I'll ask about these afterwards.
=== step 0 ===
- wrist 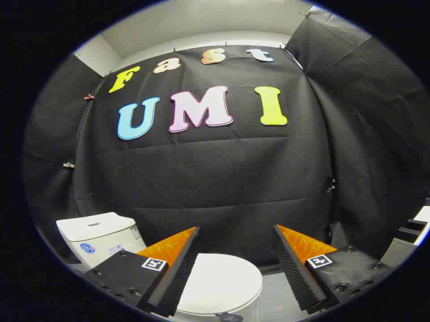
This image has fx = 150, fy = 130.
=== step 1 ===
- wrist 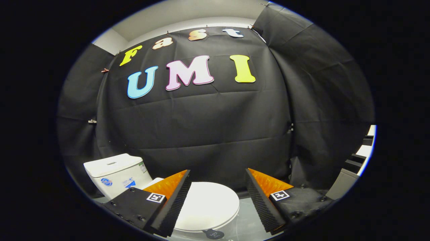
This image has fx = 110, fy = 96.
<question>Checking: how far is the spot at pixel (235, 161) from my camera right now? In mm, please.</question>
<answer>~735 millimeters</answer>
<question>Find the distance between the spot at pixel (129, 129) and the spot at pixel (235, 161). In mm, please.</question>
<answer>~881 millimeters</answer>
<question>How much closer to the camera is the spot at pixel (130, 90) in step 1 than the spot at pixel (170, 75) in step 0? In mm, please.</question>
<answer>200 millimeters</answer>
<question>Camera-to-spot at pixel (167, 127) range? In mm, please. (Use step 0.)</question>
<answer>~809 millimeters</answer>
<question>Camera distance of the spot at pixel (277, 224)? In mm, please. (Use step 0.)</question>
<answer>~672 millimeters</answer>
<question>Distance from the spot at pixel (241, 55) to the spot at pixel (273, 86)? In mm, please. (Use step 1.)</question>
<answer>~409 millimeters</answer>
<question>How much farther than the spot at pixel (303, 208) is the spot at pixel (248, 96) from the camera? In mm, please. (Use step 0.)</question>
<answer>~133 millimeters</answer>
